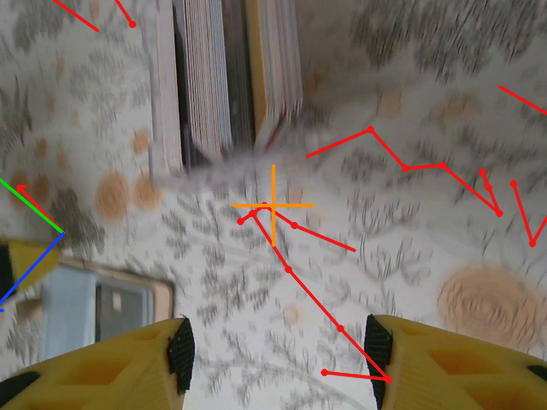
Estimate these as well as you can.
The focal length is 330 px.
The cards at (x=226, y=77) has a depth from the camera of 13.5cm.
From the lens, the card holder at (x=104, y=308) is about 25.1cm away.
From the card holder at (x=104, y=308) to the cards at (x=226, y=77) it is 20.7cm.
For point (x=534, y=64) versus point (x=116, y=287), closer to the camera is point (x=534, y=64).
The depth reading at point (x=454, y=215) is 15.2cm.
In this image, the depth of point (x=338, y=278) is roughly 17.7cm.
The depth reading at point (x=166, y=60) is 15.1cm.
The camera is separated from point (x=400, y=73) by 16.4cm.
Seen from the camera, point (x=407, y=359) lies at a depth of 6.6cm.
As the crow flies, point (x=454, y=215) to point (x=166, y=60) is 15.0cm.
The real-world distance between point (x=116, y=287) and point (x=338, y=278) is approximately 16.7cm.
